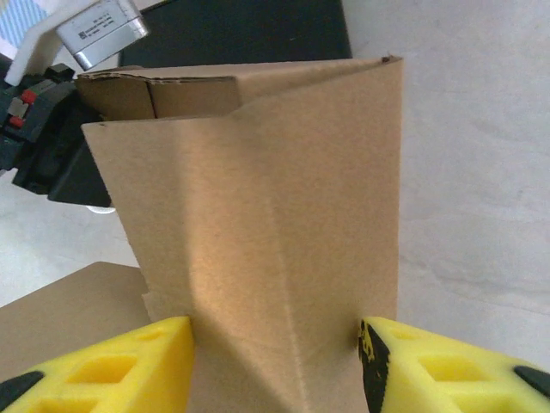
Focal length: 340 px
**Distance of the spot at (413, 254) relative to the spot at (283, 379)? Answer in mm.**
Approximately 272 millimetres.

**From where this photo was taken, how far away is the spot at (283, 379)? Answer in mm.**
Approximately 85 millimetres.

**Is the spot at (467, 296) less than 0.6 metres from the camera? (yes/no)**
Yes.

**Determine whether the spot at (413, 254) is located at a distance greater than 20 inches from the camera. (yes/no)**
No.

